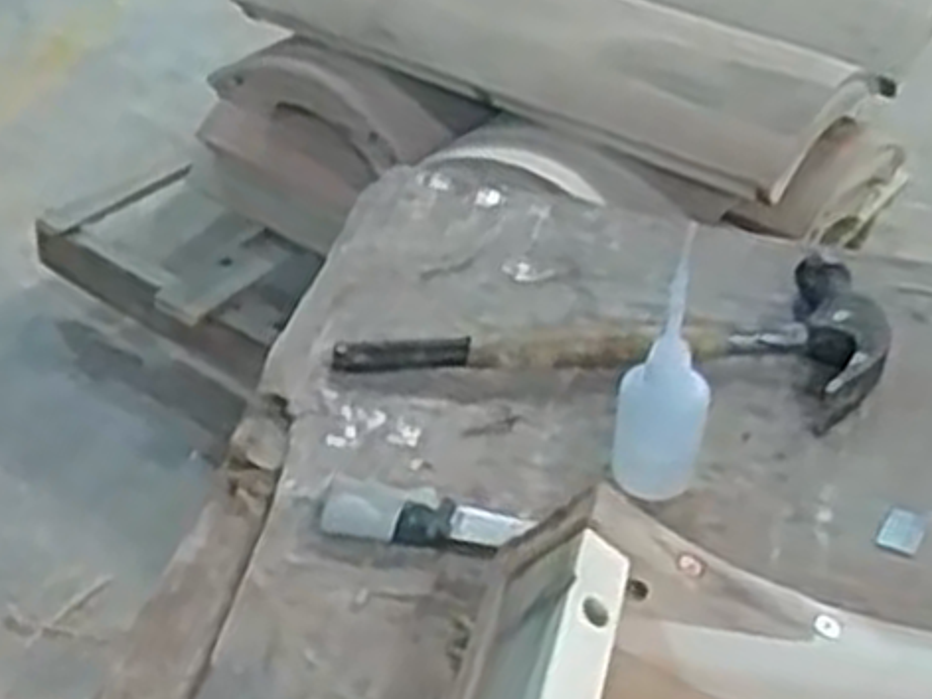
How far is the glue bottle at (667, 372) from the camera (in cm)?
57.5
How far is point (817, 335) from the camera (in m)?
0.66
